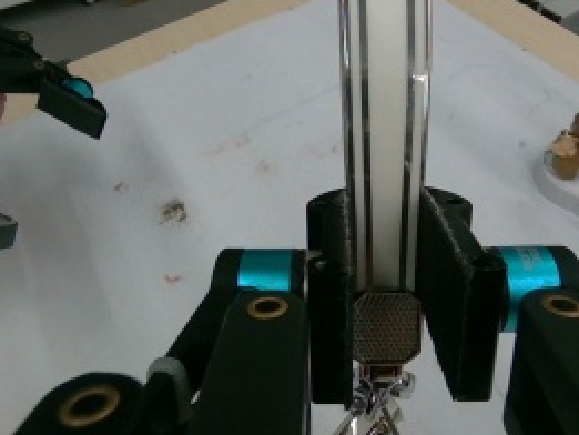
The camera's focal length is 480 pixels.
### Depth estimate for point (61, 325), please.
Estimated at 31.1 centimeters.

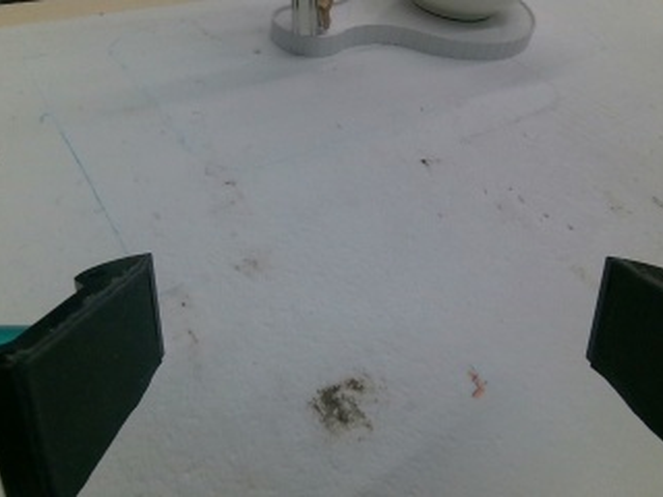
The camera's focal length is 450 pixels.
### Depth estimate for point (487, 189), please.
Estimated at 26.0 centimeters.

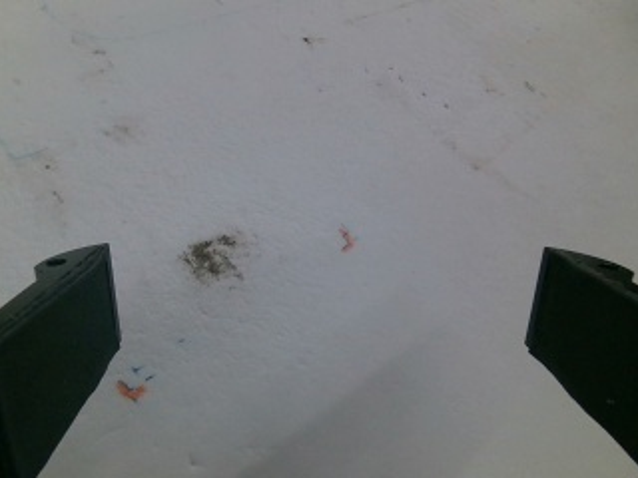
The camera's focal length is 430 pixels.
### Depth estimate for point (419, 208), please.
Estimated at 20.4 centimeters.

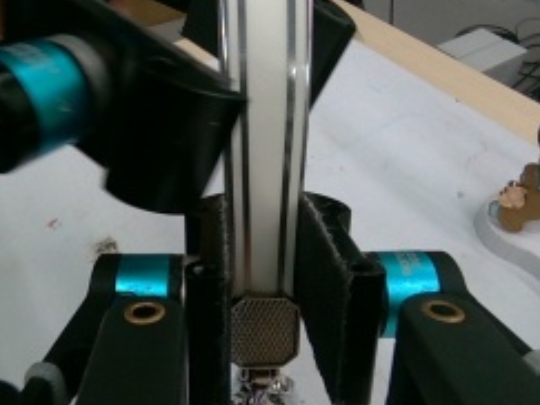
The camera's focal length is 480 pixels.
### Depth estimate for point (176, 228), please.
Estimated at 34.7 centimeters.

